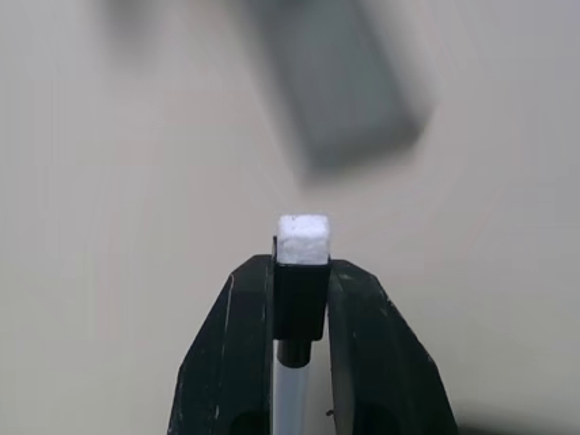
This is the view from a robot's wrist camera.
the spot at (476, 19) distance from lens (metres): 0.268
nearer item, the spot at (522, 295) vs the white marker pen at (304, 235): white marker pen at (304, 235)
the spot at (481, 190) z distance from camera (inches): 10.0
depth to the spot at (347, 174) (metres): 0.242
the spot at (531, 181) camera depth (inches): 10.2
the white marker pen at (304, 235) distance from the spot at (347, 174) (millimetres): 119
